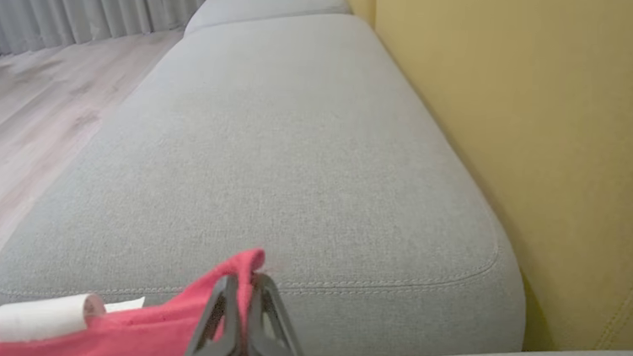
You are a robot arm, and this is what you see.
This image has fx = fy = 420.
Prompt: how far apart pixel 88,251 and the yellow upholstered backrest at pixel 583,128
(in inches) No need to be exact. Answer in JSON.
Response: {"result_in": 18}

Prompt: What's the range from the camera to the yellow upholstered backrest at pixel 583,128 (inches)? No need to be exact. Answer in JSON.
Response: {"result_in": 16}

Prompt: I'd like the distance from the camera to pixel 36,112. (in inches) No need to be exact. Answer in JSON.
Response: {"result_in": 73}

